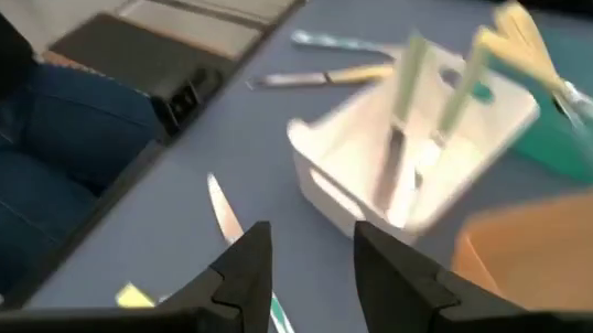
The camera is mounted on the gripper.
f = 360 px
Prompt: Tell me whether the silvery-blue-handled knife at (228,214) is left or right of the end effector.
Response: The silvery-blue-handled knife at (228,214)? left.

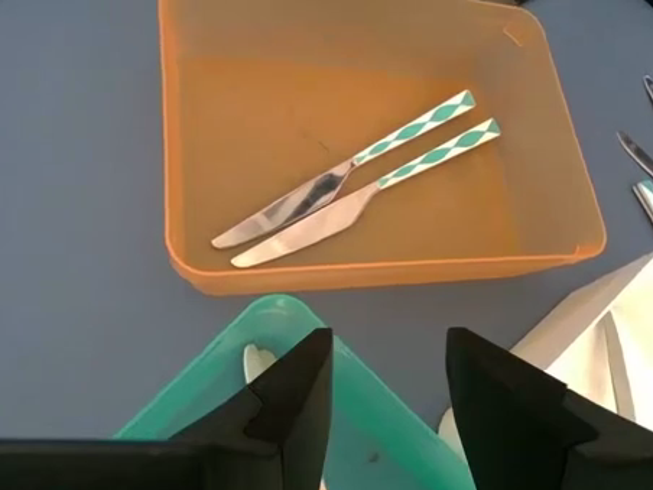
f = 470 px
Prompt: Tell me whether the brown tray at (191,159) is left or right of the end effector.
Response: The brown tray at (191,159)? left.

